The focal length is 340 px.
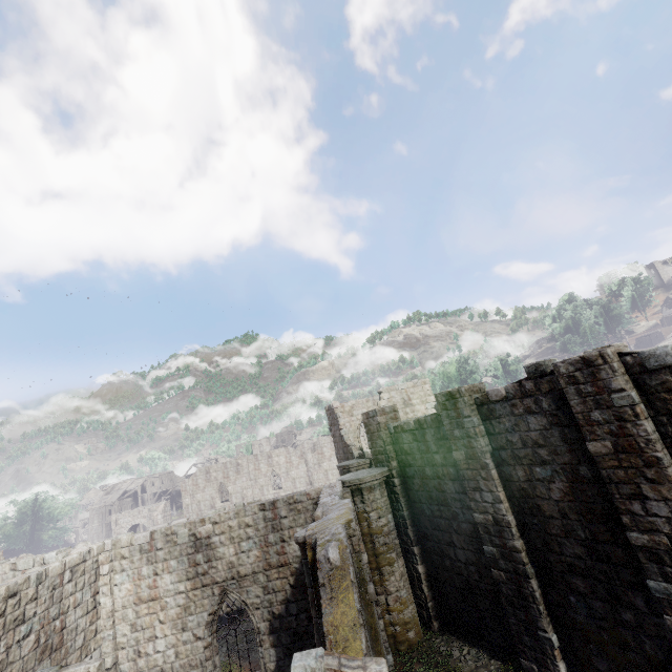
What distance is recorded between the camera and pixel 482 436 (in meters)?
10.8

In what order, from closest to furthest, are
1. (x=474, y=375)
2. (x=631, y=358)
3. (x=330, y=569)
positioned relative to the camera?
(x=330, y=569)
(x=631, y=358)
(x=474, y=375)

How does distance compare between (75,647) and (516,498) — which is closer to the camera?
(516,498)

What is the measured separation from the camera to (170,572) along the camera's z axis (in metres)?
12.9

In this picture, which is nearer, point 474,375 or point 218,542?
point 218,542

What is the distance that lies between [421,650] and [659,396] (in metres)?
11.9

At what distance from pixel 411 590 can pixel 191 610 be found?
8.43 meters

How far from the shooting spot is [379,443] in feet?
49.9

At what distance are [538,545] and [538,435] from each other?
128 inches

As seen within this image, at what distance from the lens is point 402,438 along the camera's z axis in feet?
47.4

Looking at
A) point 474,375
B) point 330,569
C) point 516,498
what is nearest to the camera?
point 330,569

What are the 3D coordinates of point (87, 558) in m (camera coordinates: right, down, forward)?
(-9.19, 8.22, 12.43)

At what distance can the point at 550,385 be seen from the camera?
9.24m

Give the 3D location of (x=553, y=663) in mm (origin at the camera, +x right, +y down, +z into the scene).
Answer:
(5942, 8921, 9164)

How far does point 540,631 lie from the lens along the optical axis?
9438mm

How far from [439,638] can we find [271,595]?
6.46 m

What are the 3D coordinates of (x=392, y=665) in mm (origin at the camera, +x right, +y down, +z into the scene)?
(1950, 11427, 11664)

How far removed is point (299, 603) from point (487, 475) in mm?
8525

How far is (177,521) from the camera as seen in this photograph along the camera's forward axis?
1385 cm

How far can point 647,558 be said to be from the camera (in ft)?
24.2

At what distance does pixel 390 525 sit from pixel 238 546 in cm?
607

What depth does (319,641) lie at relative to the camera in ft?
27.0

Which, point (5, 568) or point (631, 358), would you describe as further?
point (5, 568)
